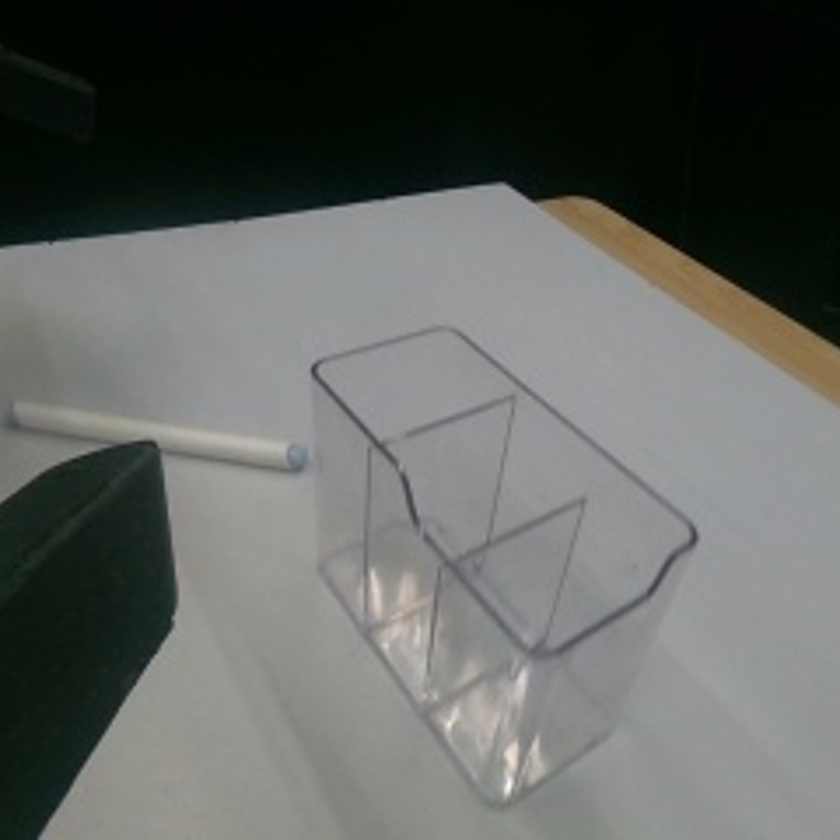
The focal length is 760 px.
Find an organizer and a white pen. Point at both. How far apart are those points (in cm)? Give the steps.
Organizer: pixel (505, 551), depth ≈ 25.1 cm
White pen: pixel (47, 418), depth ≈ 36.7 cm
Difference across the image ≈ 21.7 cm
Depth difference = 36.7 - 25.1 = 11.6 cm
Straight-line distance = √(difference across the image² + depth difference²) = √(21.7² + 11.6²) = 24.6 cm
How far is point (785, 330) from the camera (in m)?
0.57
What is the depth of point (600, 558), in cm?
25.0
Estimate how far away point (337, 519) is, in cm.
27.8
